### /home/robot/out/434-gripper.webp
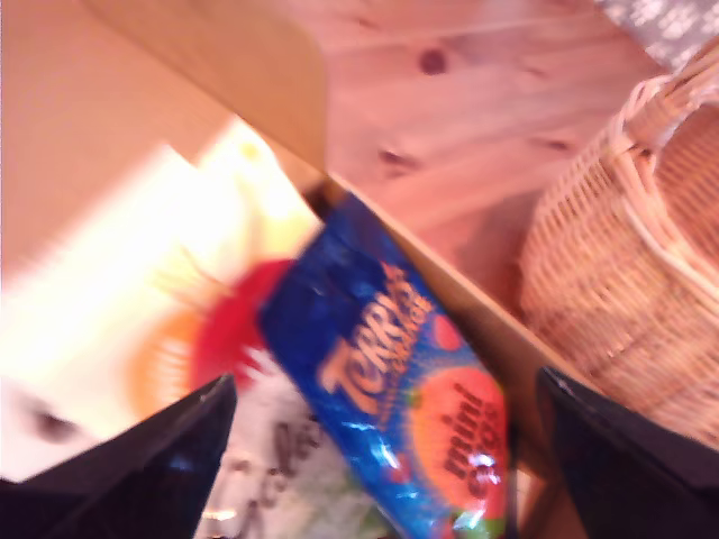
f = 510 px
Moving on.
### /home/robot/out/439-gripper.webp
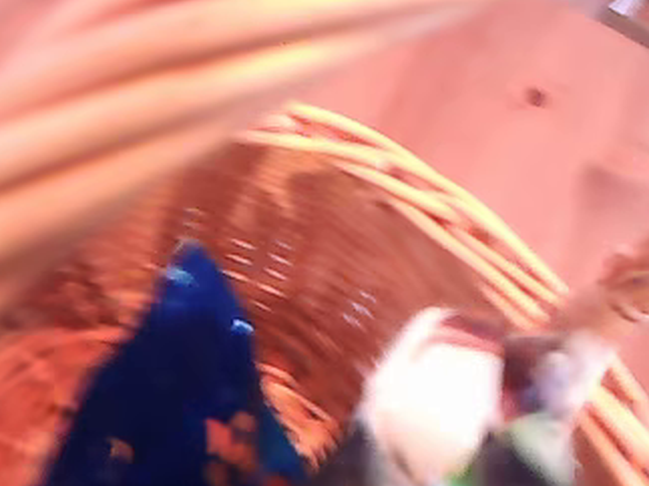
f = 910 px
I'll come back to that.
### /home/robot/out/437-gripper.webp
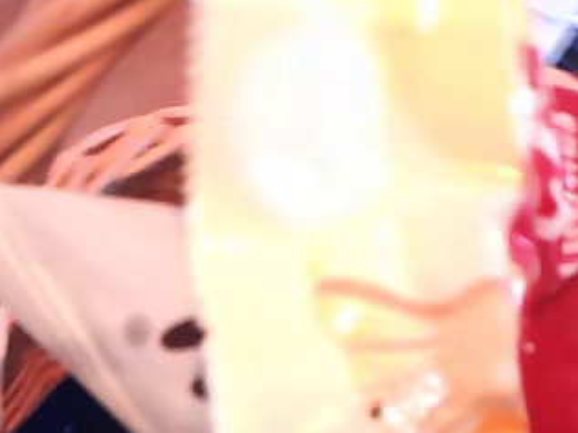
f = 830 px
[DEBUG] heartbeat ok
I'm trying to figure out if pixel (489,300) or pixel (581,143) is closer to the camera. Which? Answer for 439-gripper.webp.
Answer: Pixel (489,300)
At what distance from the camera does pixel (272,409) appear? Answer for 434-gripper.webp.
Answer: ~195mm
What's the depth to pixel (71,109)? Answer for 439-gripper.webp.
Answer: ~86mm
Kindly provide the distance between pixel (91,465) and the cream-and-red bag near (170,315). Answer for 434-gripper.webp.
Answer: ~101mm
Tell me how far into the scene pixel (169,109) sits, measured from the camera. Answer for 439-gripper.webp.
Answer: ~85mm
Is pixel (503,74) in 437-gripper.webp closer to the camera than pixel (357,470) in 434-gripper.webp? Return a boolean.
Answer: True
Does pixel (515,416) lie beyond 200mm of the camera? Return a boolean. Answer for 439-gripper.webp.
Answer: False
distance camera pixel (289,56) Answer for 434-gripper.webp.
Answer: ~234mm
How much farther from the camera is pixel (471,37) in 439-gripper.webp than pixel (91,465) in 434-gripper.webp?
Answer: 364mm
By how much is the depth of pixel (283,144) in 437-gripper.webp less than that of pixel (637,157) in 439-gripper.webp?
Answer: 342mm
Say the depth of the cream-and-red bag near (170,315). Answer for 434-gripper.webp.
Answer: ~184mm
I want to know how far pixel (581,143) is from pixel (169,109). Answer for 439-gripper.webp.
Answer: ~367mm
